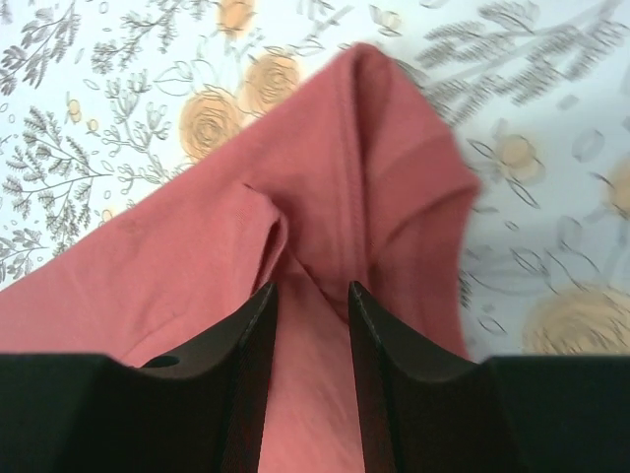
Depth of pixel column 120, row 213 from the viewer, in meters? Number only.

0.232

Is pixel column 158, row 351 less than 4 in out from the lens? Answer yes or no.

no

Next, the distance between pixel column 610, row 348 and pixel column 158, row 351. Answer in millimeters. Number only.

215

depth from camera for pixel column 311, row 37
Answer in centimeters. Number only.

16.1

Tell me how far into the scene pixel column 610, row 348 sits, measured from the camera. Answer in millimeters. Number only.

131

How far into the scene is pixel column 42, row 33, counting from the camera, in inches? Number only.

9.3

